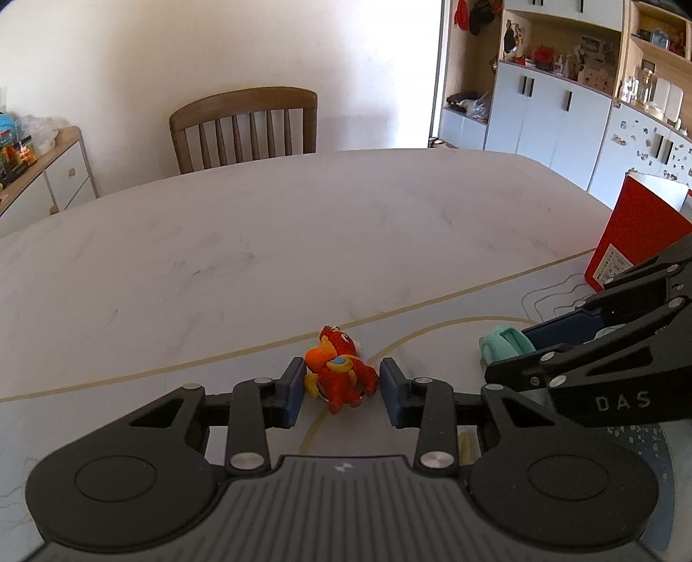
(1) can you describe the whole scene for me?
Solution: a black gripper has a small red and orange figure between its jaws over a light marble-look table, and another black gripper marked "das" reaches in from the right near a teal object. a red box sits at the right edge of the table. behind it there's a wooden chair, a pale wall, and white cabinets and shelves with assorted items.
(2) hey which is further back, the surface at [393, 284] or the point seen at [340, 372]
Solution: The surface at [393, 284]
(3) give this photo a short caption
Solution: a black robot gripper closes in on a small colorful figure indoors.
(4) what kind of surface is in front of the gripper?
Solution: it's a pale, marble-look tabletop with thin gold lines on it.
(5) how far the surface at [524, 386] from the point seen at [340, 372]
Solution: About 3.5 inches
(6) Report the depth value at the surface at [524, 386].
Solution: About 5.2 inches
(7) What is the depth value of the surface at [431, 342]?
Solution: About 7.4 inches
